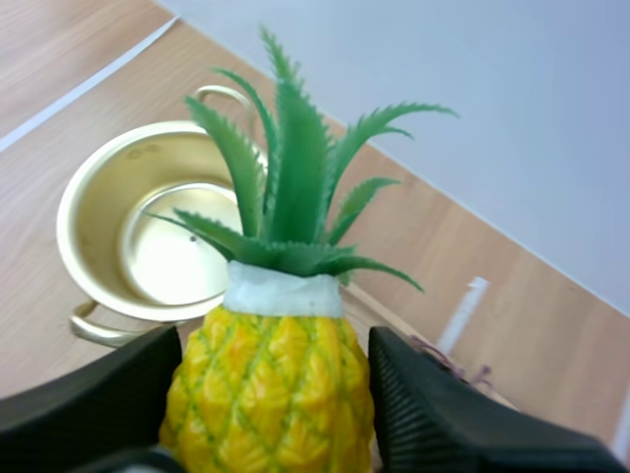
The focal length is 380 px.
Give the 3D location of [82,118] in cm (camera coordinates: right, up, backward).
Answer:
(-24.0, 12.4, -38.6)

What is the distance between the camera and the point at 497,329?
0.349m

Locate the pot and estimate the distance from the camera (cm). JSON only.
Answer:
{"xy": [149, 237], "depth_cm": 33.8}

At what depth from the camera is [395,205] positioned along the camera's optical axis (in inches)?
15.26

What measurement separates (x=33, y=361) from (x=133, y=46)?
1.120 ft

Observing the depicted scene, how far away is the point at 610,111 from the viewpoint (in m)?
0.242

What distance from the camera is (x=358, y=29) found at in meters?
0.314

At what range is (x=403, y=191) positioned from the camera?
0.395m

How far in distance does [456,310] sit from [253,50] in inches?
13.65

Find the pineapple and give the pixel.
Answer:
(271, 385)

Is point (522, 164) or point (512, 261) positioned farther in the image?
point (512, 261)

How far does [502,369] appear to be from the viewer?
335mm

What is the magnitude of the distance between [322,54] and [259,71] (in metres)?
0.106

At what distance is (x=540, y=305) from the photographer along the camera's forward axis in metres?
0.363

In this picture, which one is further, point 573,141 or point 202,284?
point 202,284

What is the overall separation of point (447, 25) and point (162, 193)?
270 millimetres

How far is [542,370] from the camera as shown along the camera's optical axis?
339 millimetres

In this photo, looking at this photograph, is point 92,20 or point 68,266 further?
point 92,20

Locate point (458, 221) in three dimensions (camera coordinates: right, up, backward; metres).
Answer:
(0.143, 0.019, -0.389)
